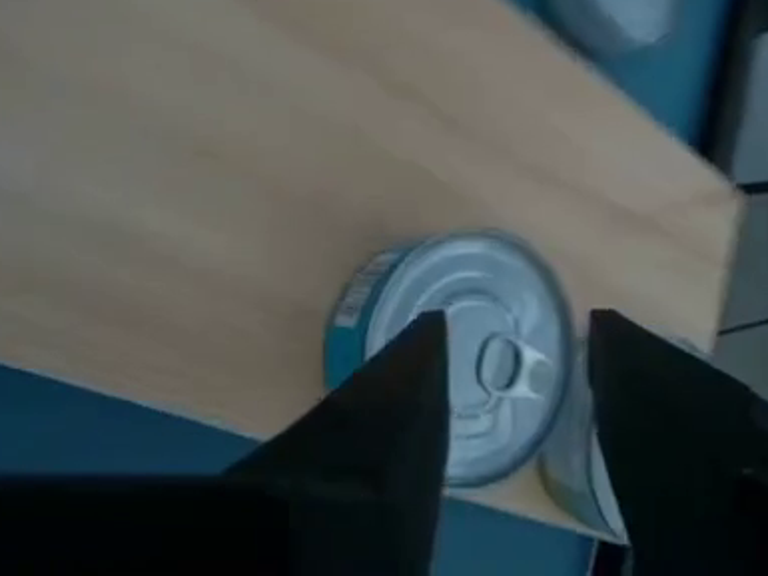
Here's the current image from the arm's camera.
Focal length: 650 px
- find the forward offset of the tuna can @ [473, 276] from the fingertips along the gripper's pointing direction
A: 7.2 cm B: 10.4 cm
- B
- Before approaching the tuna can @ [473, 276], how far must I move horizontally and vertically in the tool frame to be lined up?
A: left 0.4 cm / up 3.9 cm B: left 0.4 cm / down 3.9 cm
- B
